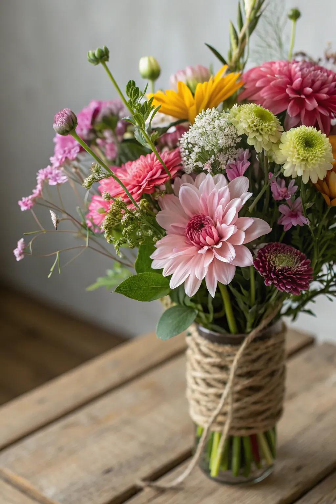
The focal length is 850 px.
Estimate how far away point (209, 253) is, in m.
0.694
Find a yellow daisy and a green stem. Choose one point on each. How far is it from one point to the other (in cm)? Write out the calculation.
Yellow daisy: at (201, 96), depth ≈ 75.8 cm
Green stem: at (102, 164), depth ≈ 70.8 cm
Gap across the image ≈ 10.7 cm
Depth gap = 75.8 - 70.8 = 5.0 cm
Distance = √(gap across the image² + depth gap²) = √(10.7² + 5.0²) = 11.8 cm
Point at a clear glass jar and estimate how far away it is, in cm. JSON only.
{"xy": [237, 447], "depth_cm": 86.4}
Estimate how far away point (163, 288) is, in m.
0.765
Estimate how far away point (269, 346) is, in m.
0.843
